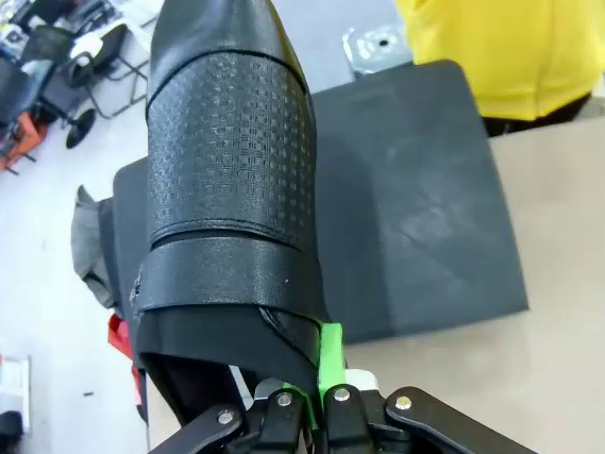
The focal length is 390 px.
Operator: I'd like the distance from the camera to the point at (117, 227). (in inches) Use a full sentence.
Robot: The camera is separated from the point at (117, 227) by 18.0 in.
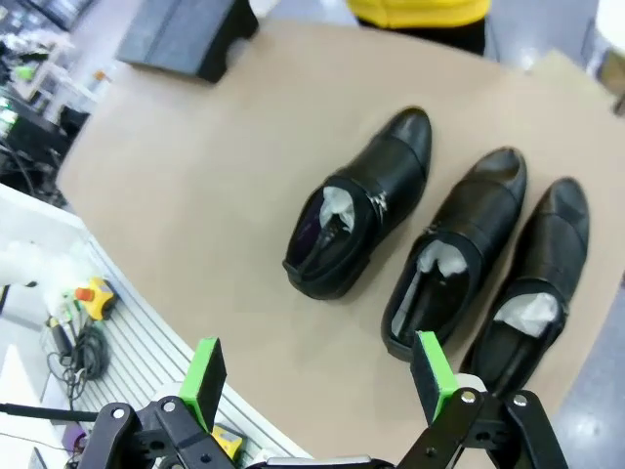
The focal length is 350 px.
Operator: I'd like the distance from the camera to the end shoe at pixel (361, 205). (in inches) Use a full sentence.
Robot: The camera is separated from the end shoe at pixel (361, 205) by 13.9 in.
